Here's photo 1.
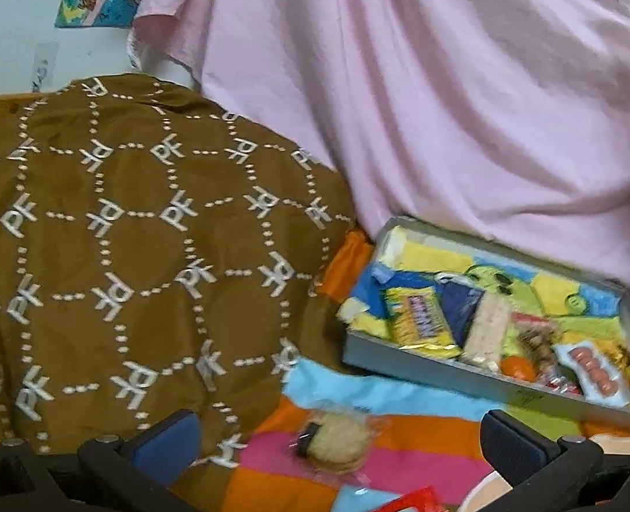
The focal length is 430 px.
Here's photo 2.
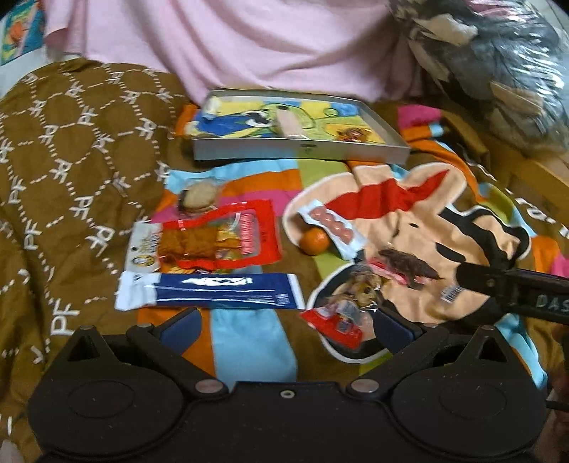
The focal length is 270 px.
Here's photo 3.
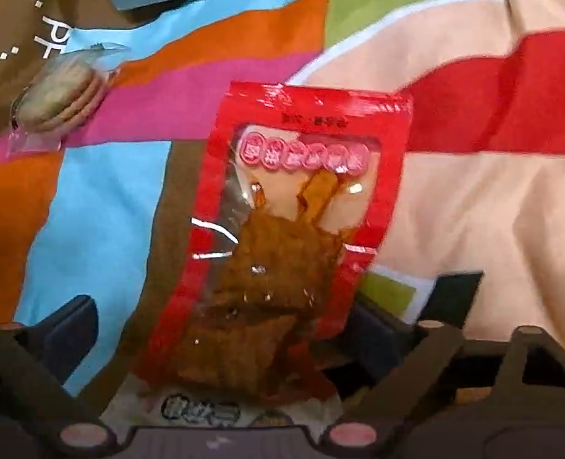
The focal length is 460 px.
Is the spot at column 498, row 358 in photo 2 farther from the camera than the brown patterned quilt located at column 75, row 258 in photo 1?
no
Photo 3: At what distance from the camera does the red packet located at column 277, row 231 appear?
17.5 cm
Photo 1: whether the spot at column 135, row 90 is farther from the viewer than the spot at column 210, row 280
yes
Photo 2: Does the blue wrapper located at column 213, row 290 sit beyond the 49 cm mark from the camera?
no
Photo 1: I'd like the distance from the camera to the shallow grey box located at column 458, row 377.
34.3 cm
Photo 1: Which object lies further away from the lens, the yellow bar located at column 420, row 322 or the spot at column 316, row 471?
the yellow bar located at column 420, row 322
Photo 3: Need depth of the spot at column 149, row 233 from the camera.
19.1 cm
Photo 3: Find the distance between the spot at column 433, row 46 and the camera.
17.5 cm
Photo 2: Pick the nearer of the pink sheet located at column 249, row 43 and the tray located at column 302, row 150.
the tray
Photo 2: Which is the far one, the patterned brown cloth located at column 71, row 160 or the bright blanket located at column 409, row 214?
the bright blanket
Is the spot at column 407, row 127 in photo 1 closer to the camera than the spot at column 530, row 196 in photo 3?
no
